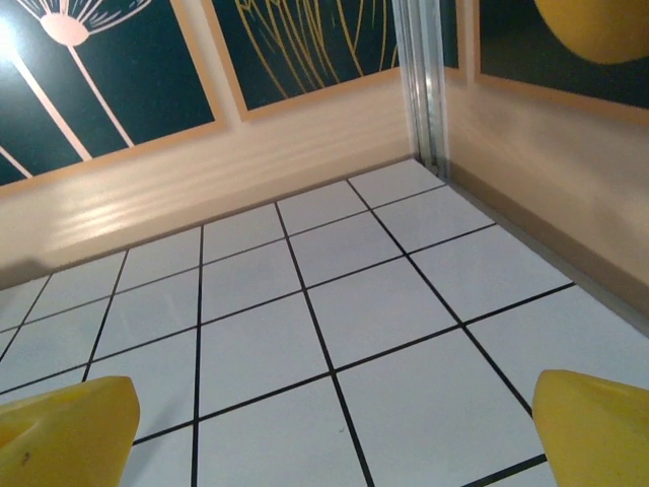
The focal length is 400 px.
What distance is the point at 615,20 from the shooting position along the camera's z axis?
0.27m

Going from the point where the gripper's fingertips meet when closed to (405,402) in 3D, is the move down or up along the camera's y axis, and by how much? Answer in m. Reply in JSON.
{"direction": "down", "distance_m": 0.063}

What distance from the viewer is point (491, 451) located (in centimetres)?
21.5

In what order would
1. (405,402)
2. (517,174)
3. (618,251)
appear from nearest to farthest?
(405,402)
(618,251)
(517,174)

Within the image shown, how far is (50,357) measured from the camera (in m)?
0.37

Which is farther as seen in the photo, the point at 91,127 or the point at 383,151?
the point at 383,151

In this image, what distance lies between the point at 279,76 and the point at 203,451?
1.384 feet

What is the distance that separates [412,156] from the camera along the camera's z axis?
0.59 m

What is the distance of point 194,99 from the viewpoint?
48.8 cm

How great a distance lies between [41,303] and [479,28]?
1.859 ft

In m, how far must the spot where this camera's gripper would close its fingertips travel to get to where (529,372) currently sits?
0.20

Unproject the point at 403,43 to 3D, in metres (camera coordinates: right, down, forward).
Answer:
(0.100, -0.260, 0.507)

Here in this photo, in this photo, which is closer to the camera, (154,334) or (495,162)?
(154,334)

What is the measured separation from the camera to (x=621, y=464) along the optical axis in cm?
6.6

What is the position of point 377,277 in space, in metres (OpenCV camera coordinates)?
(0.048, 0.027, 0.357)

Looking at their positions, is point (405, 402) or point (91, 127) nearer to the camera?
point (405, 402)

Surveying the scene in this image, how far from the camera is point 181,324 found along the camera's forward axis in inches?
14.41

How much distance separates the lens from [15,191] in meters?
0.49

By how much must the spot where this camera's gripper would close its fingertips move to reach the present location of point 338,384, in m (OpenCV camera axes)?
(0.008, 0.059, 0.181)

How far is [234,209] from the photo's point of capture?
0.56 m

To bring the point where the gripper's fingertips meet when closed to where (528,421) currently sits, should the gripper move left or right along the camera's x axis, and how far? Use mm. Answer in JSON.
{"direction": "right", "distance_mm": 113}

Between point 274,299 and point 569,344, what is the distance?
0.23 metres

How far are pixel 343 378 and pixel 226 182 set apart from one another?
0.35 m

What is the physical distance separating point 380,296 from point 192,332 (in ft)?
0.55

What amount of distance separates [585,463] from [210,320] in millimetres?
326

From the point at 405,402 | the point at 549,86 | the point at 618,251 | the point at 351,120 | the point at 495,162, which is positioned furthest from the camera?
the point at 351,120

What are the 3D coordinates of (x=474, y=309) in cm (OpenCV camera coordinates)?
(11.3, 4.7, 30.0)
